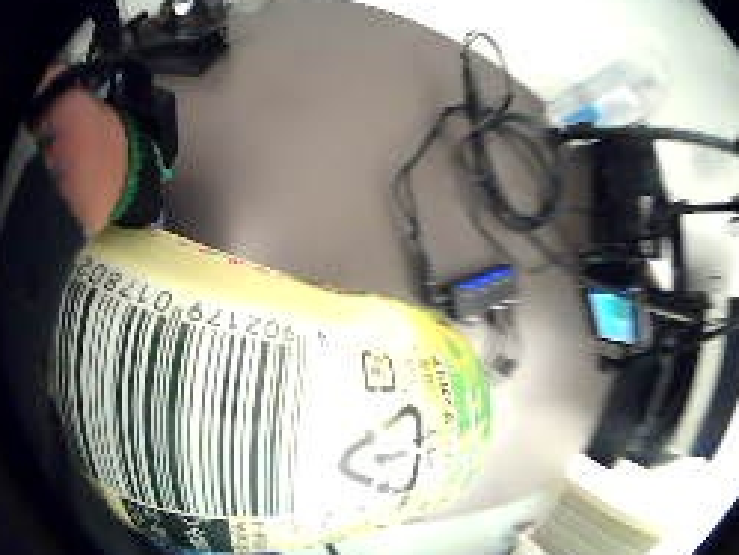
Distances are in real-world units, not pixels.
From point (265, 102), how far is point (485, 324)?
0.36m

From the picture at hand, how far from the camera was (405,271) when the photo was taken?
217 mm

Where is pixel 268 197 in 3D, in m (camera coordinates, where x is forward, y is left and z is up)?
(0.199, 0.098, 0.076)

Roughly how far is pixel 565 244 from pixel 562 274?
4.6 cm

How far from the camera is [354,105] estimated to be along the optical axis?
0.22 meters

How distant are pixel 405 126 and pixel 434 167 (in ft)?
0.20

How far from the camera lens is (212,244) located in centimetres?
19.0

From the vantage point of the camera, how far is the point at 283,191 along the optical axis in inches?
7.93

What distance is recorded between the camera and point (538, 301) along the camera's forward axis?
245 mm

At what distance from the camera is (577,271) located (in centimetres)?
25.6

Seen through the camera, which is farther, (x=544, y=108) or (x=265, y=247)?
(x=544, y=108)

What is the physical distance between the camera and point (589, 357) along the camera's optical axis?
0.869ft

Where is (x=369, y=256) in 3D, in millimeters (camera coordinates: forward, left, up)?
(212, 0, 20)

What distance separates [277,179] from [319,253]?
0.280 ft

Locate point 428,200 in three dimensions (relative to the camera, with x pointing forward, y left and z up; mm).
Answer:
(223, -61, 82)

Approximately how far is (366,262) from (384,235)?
0.03m

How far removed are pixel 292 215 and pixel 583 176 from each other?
479mm

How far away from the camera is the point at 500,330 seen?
233 millimetres

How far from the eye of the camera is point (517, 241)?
0.24m
